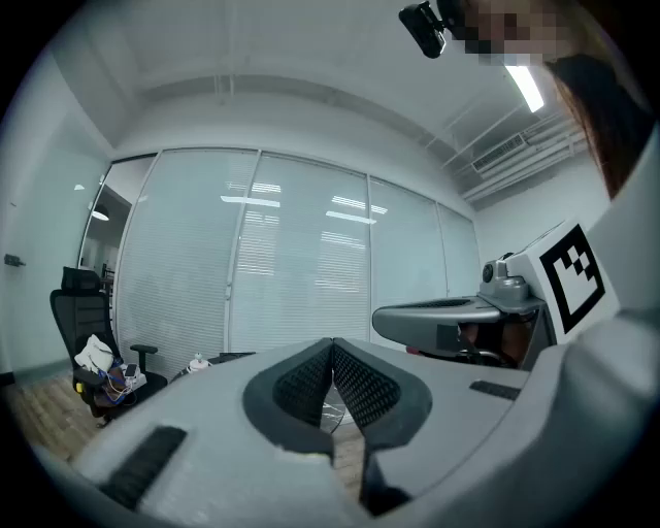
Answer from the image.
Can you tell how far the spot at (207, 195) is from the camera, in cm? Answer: 100.0 cm
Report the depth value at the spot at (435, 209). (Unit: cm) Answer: 174.7 cm
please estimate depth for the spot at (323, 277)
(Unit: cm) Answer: 117.4 cm
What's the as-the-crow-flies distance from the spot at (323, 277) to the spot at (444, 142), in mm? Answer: 2648 mm
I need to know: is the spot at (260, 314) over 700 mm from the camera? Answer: yes
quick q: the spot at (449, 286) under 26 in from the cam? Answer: no
